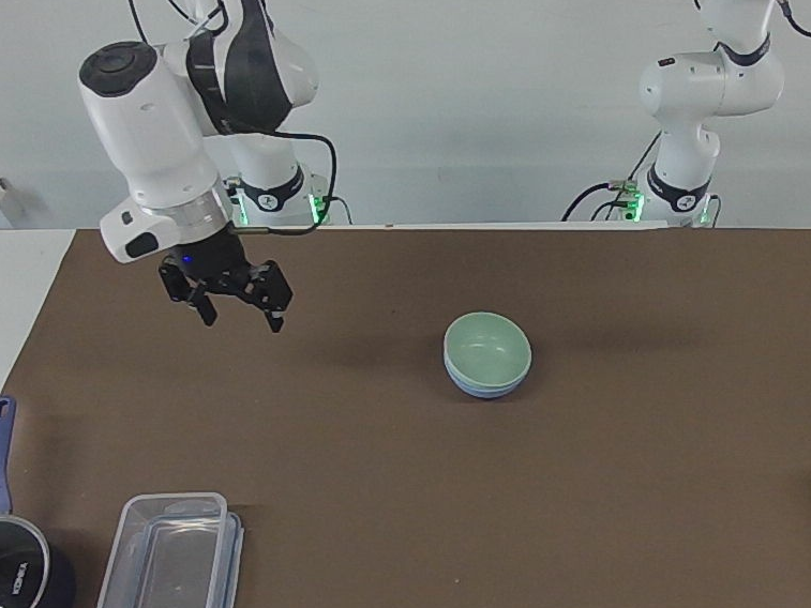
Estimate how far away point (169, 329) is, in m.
1.098
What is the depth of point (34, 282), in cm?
114.8
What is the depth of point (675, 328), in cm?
111.7
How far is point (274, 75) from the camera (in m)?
0.665
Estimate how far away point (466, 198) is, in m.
1.998
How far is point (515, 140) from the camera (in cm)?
183.8
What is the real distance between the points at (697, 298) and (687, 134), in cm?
30.0
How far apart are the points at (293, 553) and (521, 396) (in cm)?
40.4
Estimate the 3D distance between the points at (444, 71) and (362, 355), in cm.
92.6
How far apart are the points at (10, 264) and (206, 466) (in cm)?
58.9
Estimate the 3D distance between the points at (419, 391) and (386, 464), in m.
0.134
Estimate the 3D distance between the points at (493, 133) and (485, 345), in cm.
97.1
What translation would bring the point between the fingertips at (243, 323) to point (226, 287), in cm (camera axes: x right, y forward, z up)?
1.0, -8.2, 3.8
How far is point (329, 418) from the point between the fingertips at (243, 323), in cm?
22.2
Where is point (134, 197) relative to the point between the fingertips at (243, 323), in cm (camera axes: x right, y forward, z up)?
-4.0, -19.2, 11.6
